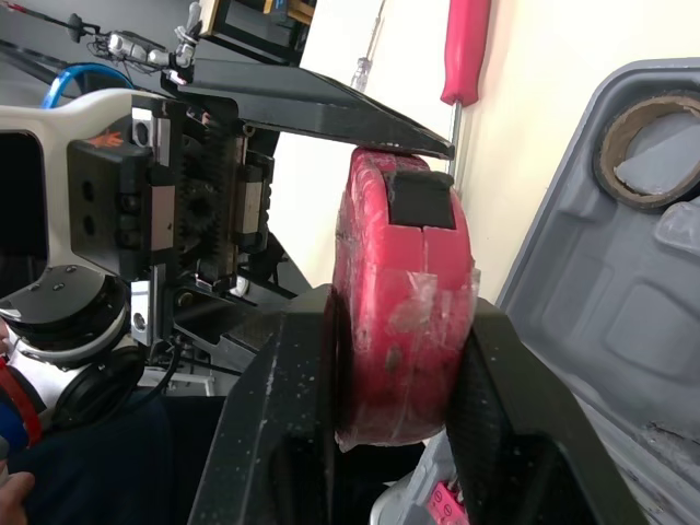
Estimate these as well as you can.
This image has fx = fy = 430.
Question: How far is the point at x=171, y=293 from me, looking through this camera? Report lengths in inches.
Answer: 5.2 in

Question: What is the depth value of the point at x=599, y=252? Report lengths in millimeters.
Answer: 167 mm

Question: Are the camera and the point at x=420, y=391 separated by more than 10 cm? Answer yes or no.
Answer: No

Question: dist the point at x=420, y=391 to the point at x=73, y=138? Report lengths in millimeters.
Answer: 114 mm

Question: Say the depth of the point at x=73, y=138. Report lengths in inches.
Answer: 4.6 in

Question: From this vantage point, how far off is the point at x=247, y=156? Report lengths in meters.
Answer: 0.146 m

